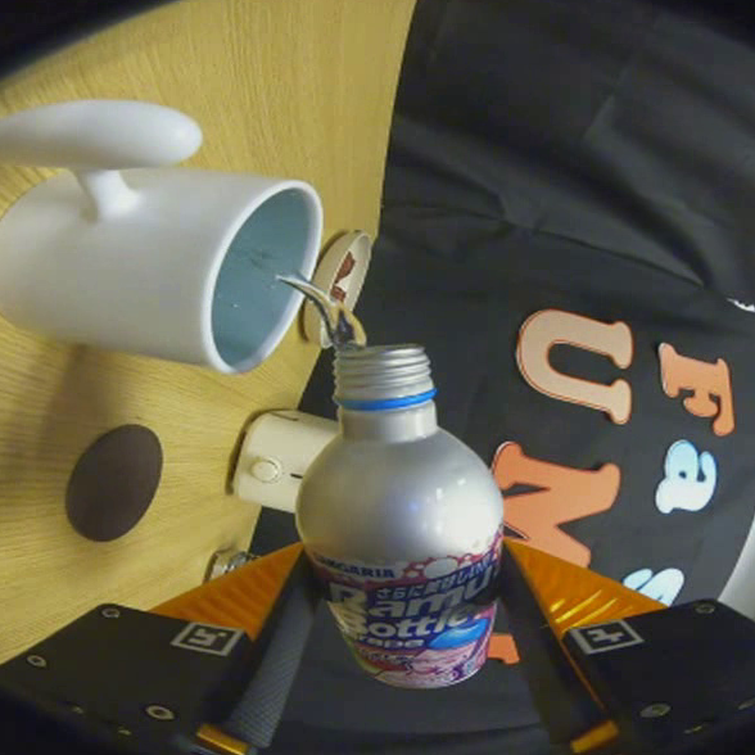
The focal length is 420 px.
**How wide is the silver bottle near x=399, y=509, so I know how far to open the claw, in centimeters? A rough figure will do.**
6 centimeters

